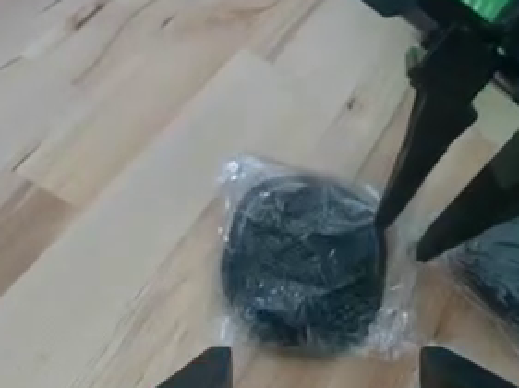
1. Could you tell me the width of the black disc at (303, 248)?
roughly 2.8 inches
